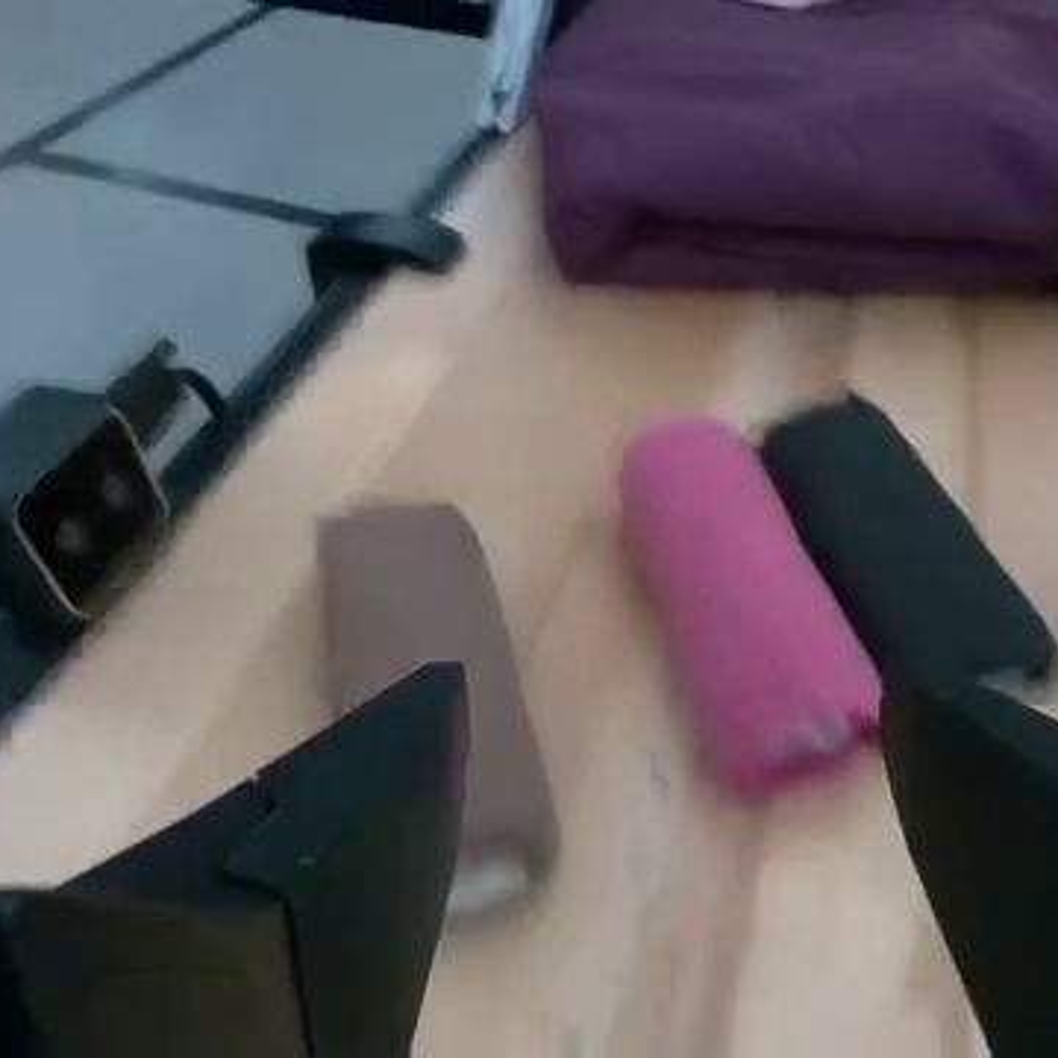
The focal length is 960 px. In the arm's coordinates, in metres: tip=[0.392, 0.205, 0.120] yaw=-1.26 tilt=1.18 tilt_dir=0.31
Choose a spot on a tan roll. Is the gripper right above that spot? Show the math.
Tan roll: at (415, 603)
Going straight down, the gripper lands at: (626, 1055)
Offset right in the image ≈ -0.049 m
Offset up in the image ≈ 0.086 m
Image right, in the arm's axes = (cos(yaw), sin(yaw)) = (cos(-1.26), sin(-1.26)) = (0.306, -0.952)
Image up, in the arm's axes = (-sin(yaw), cos(yaw)) = (0.952, 0.306)
Move = offset right × image right + offset up × image up = -0.049 × (0.306, -0.952) + 0.086 × (0.952, 0.306) = (0.067, 0.073) m
Goal = tip + move = (0.392, 0.205) + (0.067, 0.073) = (0.459, 0.278) m
Length of the move = √(0.067² + 0.073²) = 0.099 m
Lined up (within 0.02 m)? 0.099 ≥ 0.02, so no
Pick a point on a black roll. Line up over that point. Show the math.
Black roll: at (900, 545)
Going straight down, the gripper lands at: (626, 1055)
Offset right in the image ≈ 0.072 m
Offset up in the image ≈ 0.111 m
Image right, in the arm's axes = (cos(yaw), sin(yaw)) = (cos(-1.26), sin(-1.26)) = (0.306, -0.952)
Image up, in the arm's axes = (-sin(yaw), cos(yaw)) = (0.952, 0.306)
Move = offset right × image right + offset up × image up = 0.072 × (0.306, -0.952) + 0.111 × (0.952, 0.306) = (0.128, -0.035) m
Goal = tip + move = (0.392, 0.205) + (0.128, -0.035) = (0.520, 0.170) m
Length of the move = √(0.128² + (-0.035)²) = 0.133 m
Lined up before the move (within 0.02 m)? 0.133 ≥ 0.02, so no
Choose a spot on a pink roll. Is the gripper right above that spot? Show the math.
Pink roll: at (745, 601)
Going straight down, the gripper lands at: (626, 1055)
Offset right in the image ≈ 0.030 m
Offset up in the image ≈ 0.089 m
Image right, in the arm's axes = (cos(yaw), sin(yaw)) = (cos(-1.26), sin(-1.26)) = (0.306, -0.952)
Image up, in the arm's axes = (-sin(yaw), cos(yaw)) = (0.952, 0.306)
Move = offset right × image right + offset up × image up = 0.030 × (0.306, -0.952) + 0.089 × (0.952, 0.306) = (0.094, -0.001) m
Goal = tip + move = (0.392, 0.205) + (0.094, -0.001) = (0.486, 0.204) m
Length of the move = √(0.094² + (-0.001)²) = 0.094 m
Lined up (within 0.02 m)? 0.094 ≥ 0.02, so no
